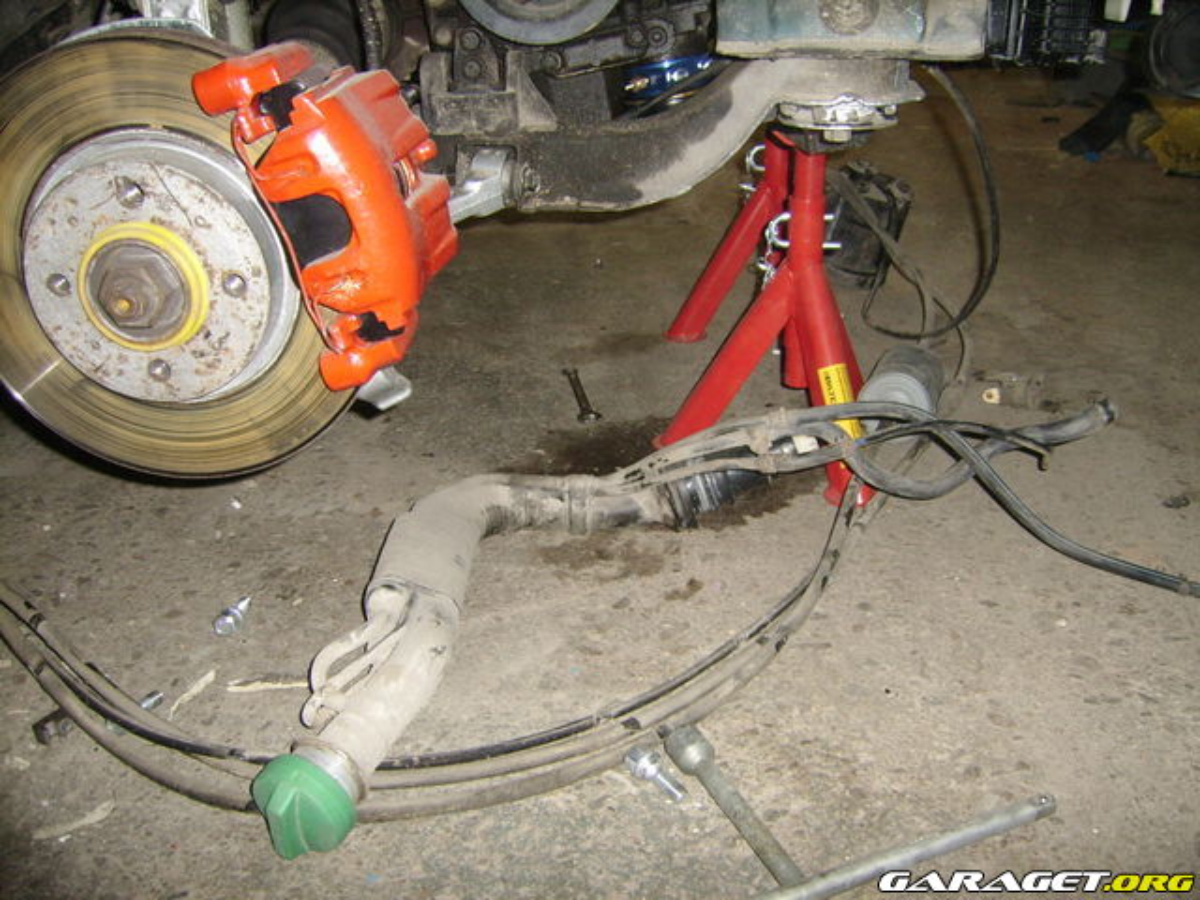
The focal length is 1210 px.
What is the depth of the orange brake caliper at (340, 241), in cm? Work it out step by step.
Edge pixels: (261, 49), (403, 358)
Physical span ≈ 19.5 cm
Span in the image = √((403 − 261)² + (358 − 49)²) = 340 px
Distance = focal length × physical span / span in the image = 1210 × 19.5 / 340 = 69.4 cm
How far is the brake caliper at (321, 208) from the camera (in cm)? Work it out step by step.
Edge pixels: (254, 51), (398, 363)
Physical span ≈ 19.7 cm
Span in the image = √((398 − 254)² + (363 − 51)²) = 344 px
Distance = focal length × physical span / span in the image = 1210 × 19.7 / 344 = 69.3 cm
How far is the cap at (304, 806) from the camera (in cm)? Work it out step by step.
Edge pixels: (286, 753), (325, 852)
Physical span ≈ 6.5 cm
Span in the image = √((325 − 286)² + (852 − 753)²) = 106 px
Distance = focal length × physical span / span in the image = 1210 × 6.5 / 106 = 74.2 cm
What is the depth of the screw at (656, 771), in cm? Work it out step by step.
Edge pixels: (635, 746), (676, 801)
Physical span ≈ 4.6 cm
Span in the image = √((676 − 635)² + (801 − 746)²) = 69 px
Distance = focal length × physical span / span in the image = 1210 × 4.6 / 69 = 80.7 cm
